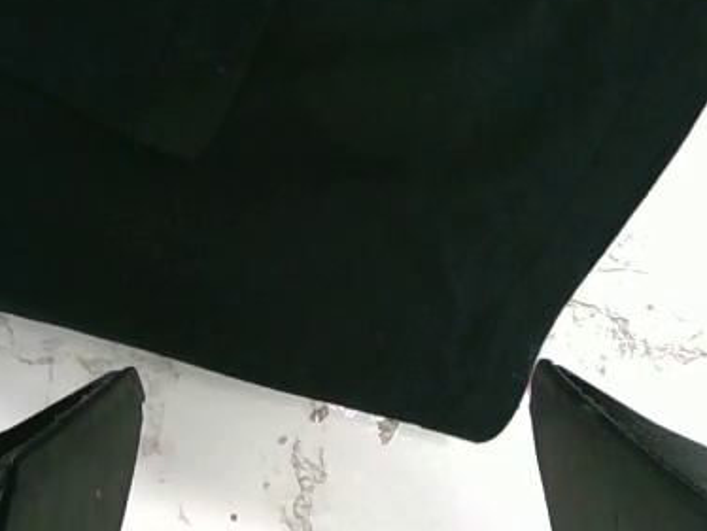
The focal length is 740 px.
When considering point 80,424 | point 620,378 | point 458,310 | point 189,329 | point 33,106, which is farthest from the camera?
point 620,378

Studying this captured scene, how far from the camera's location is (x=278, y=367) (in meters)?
0.230

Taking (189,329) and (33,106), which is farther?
(189,329)

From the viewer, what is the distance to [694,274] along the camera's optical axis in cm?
27.0

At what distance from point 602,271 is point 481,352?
5.2cm

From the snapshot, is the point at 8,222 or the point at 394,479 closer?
the point at 8,222

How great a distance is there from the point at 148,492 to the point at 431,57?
0.160 meters

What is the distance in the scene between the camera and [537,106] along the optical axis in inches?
9.25

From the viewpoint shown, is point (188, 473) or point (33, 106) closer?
point (33, 106)

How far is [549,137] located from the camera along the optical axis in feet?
0.782

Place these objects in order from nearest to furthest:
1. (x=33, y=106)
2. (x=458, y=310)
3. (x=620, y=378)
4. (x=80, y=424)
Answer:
(x=80, y=424), (x=33, y=106), (x=458, y=310), (x=620, y=378)

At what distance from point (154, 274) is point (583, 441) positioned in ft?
0.450

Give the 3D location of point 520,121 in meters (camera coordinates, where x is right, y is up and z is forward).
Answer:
(0.052, 0.045, 0.234)

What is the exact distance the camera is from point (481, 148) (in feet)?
0.762

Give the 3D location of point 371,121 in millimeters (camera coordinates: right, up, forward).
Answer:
(5, 42, 221)

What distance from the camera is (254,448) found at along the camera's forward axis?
23.7 centimetres

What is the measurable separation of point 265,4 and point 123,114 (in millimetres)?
49

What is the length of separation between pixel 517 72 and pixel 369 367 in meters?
0.103

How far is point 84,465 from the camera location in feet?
0.371

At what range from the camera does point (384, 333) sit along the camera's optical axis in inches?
9.31

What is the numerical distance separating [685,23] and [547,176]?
0.067 m

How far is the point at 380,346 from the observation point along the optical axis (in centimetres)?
23.7

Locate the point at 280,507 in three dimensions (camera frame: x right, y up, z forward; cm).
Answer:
(-2.4, -8.1, 24.4)
